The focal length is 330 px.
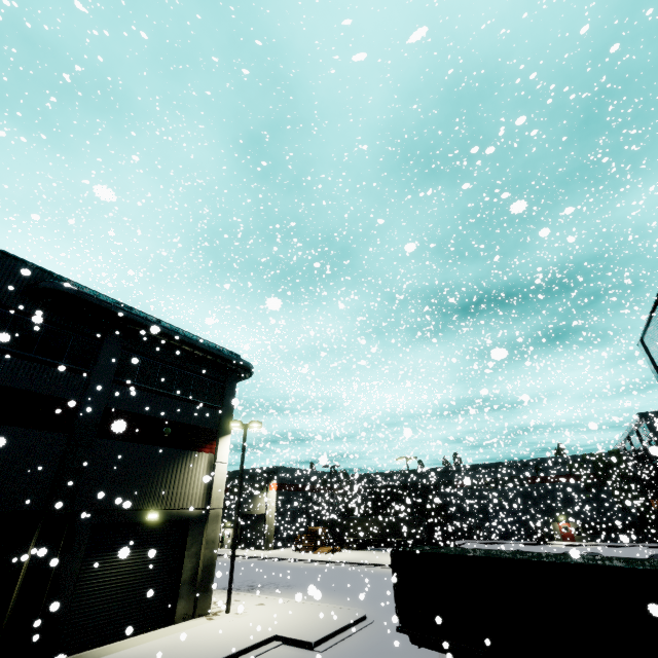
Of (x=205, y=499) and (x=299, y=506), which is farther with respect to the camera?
(x=299, y=506)

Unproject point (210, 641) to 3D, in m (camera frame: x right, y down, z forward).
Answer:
(-4.95, 13.00, 13.71)

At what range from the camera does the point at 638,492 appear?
1715 inches

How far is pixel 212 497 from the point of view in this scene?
19359 millimetres

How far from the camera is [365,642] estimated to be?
13.9 meters

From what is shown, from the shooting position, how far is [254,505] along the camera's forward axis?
50.5 metres

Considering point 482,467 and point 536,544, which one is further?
point 482,467

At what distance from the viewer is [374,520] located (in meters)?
46.2

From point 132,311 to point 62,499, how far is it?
29.3 feet

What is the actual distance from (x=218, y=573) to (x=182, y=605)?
1123 cm

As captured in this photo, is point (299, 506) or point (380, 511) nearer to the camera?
point (380, 511)

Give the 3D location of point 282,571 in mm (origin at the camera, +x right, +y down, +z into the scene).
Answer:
(-4419, 22872, 31078)

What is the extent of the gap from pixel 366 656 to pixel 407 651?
1.70m

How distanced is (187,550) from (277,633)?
6334 mm

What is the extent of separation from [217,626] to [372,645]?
733 cm

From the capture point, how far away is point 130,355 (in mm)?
18000

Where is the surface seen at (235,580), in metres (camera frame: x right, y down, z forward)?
(-7.75, 20.93, 27.39)

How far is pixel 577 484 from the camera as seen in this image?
1868 inches

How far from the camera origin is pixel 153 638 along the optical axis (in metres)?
14.1

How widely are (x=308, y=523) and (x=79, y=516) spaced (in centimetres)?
4632

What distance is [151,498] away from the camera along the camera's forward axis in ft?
55.0

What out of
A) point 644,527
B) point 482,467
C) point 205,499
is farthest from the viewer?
point 482,467

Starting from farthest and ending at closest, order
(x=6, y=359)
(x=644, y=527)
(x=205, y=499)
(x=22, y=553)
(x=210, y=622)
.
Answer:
(x=644, y=527)
(x=205, y=499)
(x=210, y=622)
(x=6, y=359)
(x=22, y=553)
